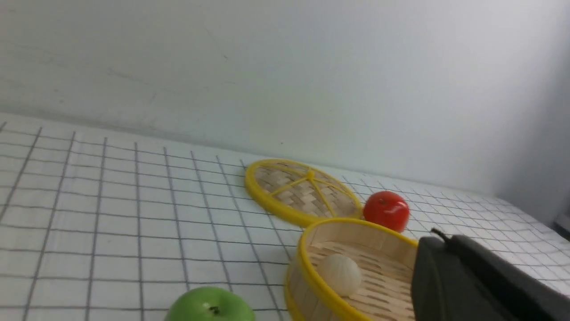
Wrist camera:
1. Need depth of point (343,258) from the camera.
46.1 cm
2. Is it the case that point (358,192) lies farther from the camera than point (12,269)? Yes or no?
Yes
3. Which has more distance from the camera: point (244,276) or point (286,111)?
Point (286,111)
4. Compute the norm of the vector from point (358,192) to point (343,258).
37.0 cm
